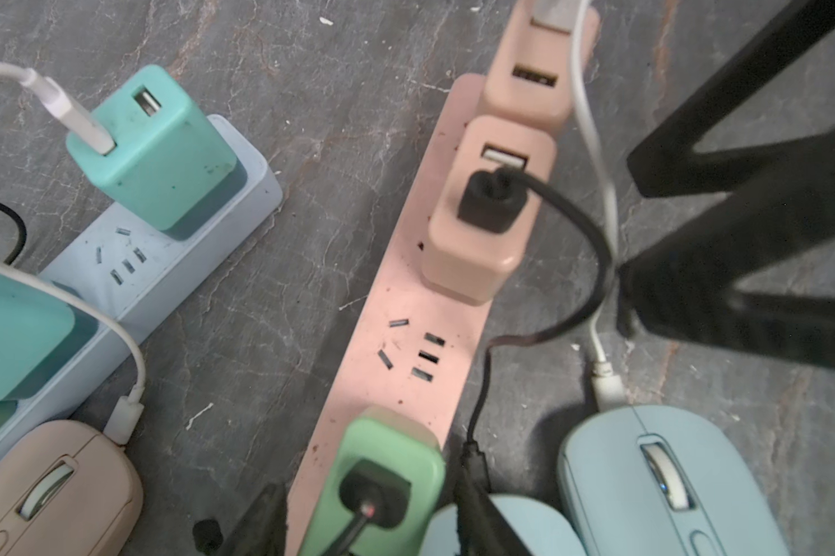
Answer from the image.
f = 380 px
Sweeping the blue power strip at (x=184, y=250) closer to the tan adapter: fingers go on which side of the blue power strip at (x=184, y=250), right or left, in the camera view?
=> Left.
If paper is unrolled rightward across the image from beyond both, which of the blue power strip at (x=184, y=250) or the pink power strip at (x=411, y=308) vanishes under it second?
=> The pink power strip.
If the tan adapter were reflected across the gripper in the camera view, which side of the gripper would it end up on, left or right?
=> Left.
